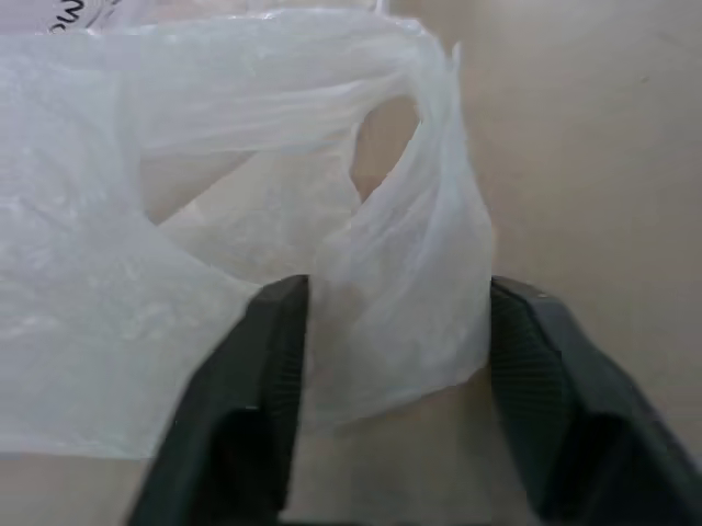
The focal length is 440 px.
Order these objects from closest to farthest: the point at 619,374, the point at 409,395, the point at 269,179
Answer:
1. the point at 619,374
2. the point at 409,395
3. the point at 269,179

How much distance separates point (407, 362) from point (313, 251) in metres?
0.038

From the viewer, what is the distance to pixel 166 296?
0.335 ft

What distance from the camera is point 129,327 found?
97 millimetres

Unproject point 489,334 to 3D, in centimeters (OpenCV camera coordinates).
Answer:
(2.7, 1.4, 8.7)

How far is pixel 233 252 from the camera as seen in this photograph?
115 millimetres

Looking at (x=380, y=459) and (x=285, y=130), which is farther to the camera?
(x=285, y=130)

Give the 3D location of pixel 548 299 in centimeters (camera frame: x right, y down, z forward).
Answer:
(3.4, 0.6, 7.7)

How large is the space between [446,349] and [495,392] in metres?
0.012

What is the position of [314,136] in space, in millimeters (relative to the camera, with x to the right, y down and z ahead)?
(-11, -37, 125)

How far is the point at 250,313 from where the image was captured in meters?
0.077

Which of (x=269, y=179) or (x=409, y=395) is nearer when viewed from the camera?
(x=409, y=395)

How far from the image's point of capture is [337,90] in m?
0.123

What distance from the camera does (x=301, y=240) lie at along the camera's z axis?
0.372 feet

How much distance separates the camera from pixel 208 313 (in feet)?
0.338

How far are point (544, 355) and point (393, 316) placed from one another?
0.104 feet

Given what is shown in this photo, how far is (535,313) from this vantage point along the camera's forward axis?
0.074m

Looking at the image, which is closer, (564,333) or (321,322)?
(564,333)

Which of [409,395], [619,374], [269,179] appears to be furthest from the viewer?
[269,179]

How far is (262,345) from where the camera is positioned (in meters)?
0.070

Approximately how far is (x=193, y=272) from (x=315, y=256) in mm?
30

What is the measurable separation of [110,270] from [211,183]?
0.038 metres

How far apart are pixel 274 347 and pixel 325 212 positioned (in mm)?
54
